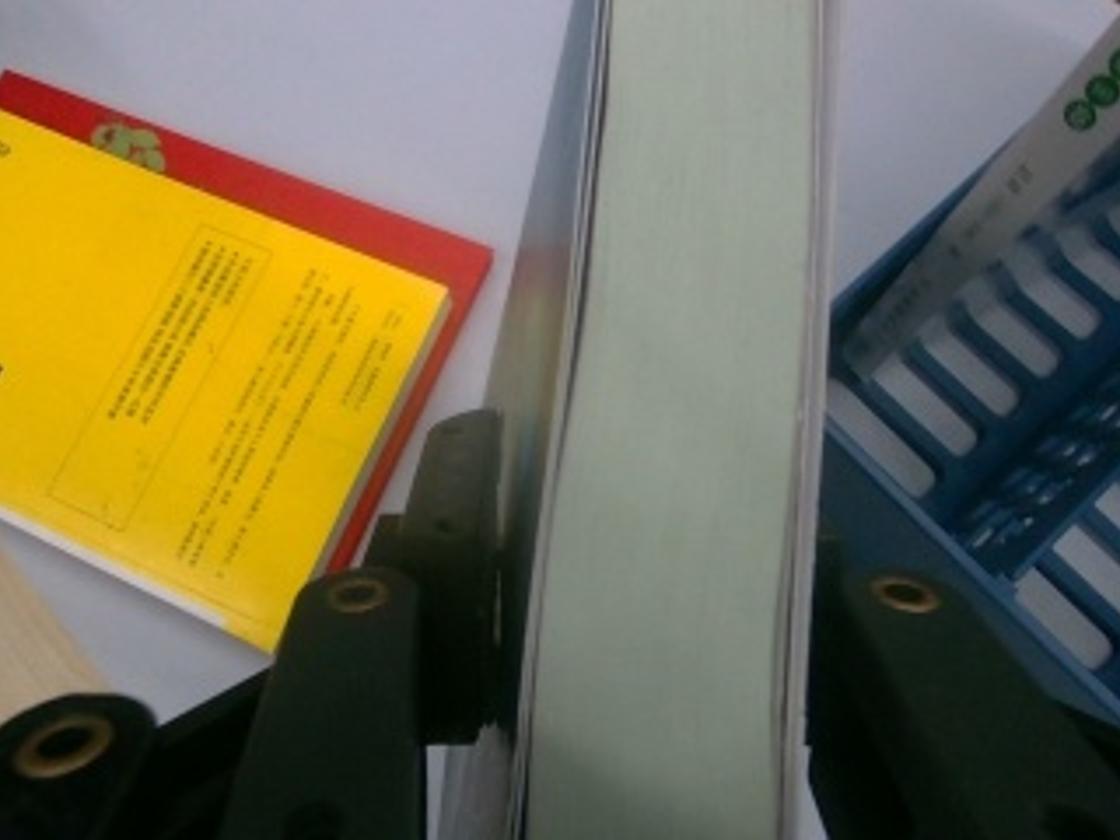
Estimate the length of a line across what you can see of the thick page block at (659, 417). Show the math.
True span ≈ 2.1 cm
Endpoints: (570, 411), (818, 428)
Apparent span = √((818 − 570)² + (428 − 411)²) = 249 px
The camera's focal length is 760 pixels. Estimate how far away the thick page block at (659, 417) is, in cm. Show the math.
Distance from the camera = focal length × true span ÷ apparent span = 760 × 2.1 ÷ 249 = 6.4 cm
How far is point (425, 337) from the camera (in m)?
0.284
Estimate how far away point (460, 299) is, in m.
0.307
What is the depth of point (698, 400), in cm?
6.6
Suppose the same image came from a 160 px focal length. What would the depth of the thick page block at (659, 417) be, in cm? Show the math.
Distance from the camera = focal length × true span ÷ apparent span = 160 × 2.1 ÷ 249 = 1.3 cm
